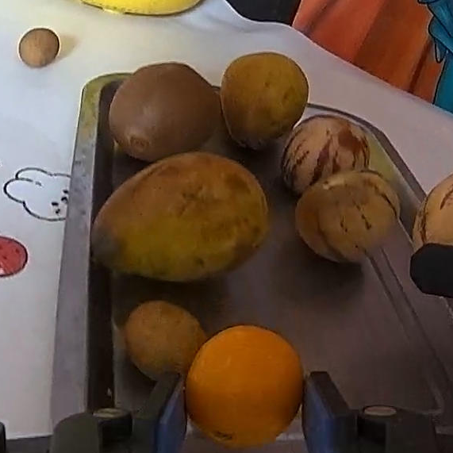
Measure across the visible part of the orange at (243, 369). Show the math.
True span ≈ 3.2 cm
Endpoints: (243, 325), (243, 447)
Apparent span = 447 − 325 = 122 px
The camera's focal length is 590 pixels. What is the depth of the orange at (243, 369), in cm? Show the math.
Distance = focal length × true span / apparent span = 590 × 3.2 / 122 = 15.5 cm
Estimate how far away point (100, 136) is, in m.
0.299
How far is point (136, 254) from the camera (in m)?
0.213
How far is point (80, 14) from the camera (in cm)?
46.8
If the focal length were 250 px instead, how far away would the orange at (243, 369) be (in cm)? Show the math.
Distance = focal length × true span / apparent span = 250 × 3.2 / 122 = 6.6 cm
